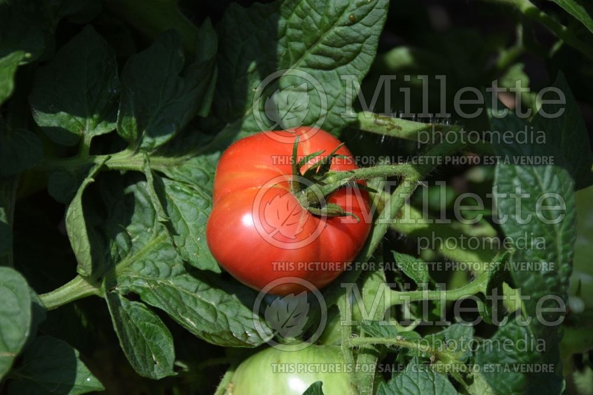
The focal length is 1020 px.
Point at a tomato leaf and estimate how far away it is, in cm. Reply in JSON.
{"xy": [170, 272], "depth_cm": 49.2}
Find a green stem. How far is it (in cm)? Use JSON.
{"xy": [110, 162], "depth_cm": 49.6}
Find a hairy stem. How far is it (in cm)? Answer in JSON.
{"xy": [441, 293], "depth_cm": 48.3}
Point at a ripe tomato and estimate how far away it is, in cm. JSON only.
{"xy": [279, 216], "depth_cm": 45.2}
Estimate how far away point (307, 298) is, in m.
0.490
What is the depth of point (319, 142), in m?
0.482
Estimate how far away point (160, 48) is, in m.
0.494
